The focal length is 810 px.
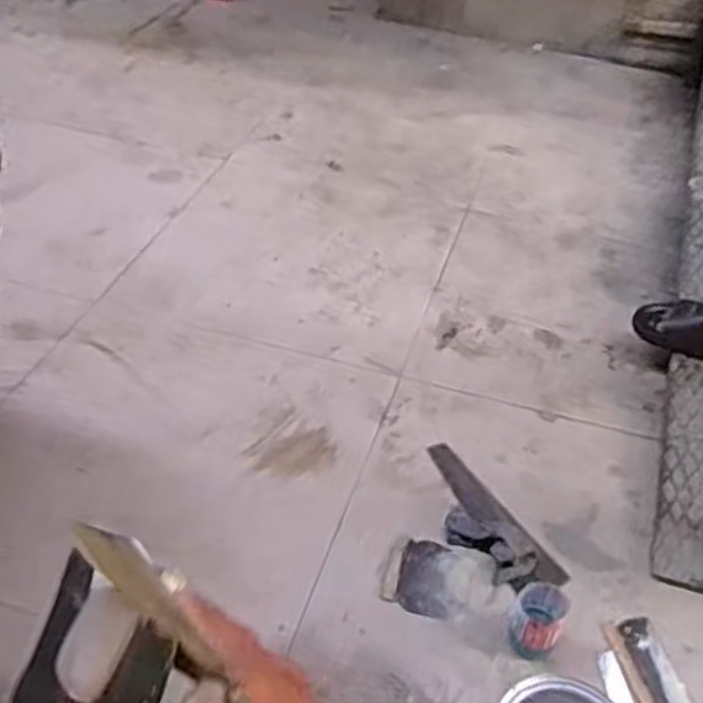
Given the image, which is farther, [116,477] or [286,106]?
[286,106]

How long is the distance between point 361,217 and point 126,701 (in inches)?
57.31

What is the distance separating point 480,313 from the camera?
1.524 meters

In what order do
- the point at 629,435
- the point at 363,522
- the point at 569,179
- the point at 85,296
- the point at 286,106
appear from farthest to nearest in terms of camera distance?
1. the point at 286,106
2. the point at 569,179
3. the point at 85,296
4. the point at 629,435
5. the point at 363,522

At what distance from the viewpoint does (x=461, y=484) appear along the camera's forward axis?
1213 millimetres

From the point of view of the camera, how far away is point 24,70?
7.005 ft

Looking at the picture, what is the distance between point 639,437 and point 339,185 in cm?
87.5

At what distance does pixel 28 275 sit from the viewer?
1.502 metres

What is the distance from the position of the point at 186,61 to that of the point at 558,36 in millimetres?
1067

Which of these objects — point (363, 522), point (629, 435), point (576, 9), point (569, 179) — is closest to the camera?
point (363, 522)

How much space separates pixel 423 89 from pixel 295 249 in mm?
881

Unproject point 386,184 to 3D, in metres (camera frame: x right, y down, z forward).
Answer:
(0.080, -0.376, 1.823)

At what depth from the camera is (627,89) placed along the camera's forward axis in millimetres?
2201

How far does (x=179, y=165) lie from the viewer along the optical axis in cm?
185.1

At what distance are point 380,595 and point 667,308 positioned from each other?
0.720 metres

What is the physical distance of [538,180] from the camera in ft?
6.057

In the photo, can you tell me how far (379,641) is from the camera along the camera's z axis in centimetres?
102.1

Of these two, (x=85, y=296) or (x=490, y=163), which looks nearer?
(x=85, y=296)

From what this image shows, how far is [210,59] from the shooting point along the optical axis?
224.1 cm

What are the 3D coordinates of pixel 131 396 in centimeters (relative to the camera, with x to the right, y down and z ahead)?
(-35.4, 7.3, 131.6)

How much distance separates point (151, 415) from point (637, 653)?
2.575 feet

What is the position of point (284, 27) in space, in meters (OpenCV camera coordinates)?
(-0.196, -0.949, 2.389)

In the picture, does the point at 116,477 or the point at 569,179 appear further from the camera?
the point at 569,179
